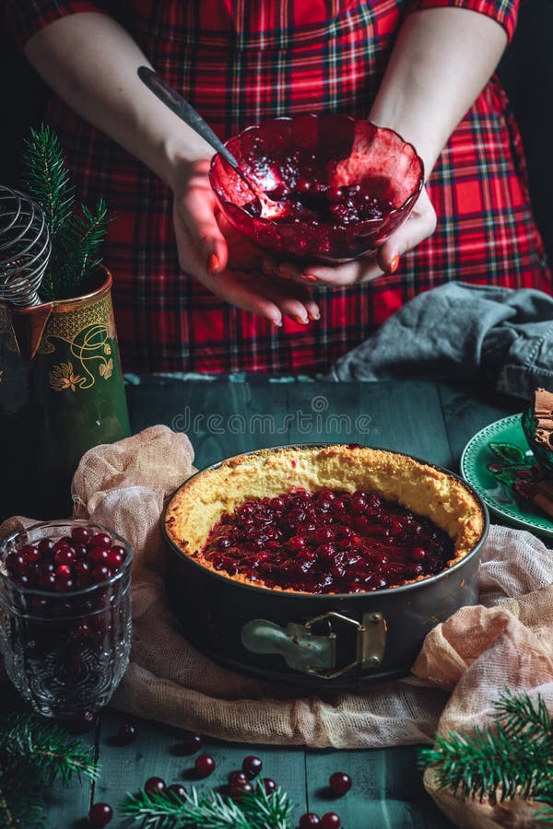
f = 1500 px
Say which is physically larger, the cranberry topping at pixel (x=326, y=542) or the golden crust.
The golden crust.
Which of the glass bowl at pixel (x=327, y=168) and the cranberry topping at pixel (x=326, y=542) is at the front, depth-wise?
The cranberry topping.
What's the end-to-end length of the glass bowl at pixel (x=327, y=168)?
About 16.8 centimeters.
